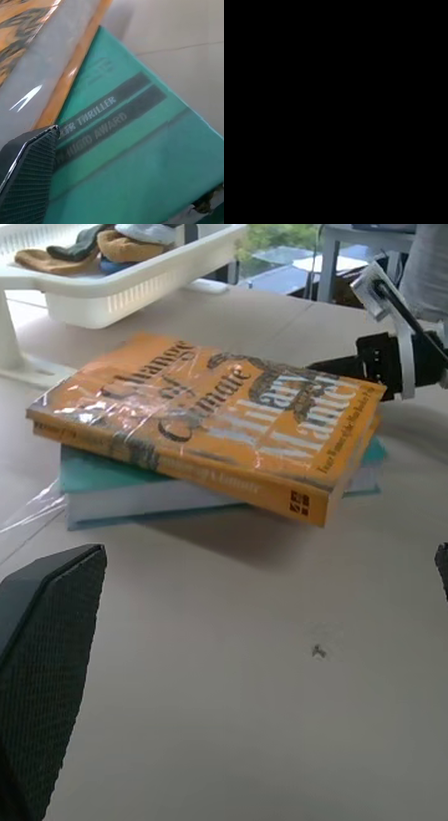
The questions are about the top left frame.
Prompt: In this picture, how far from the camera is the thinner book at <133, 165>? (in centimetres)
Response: about 8.7cm

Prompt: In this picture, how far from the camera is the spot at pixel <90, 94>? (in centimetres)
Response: about 12.2cm

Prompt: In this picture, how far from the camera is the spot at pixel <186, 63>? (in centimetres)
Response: about 14.6cm

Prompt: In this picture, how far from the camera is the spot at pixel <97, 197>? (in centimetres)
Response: about 8.6cm

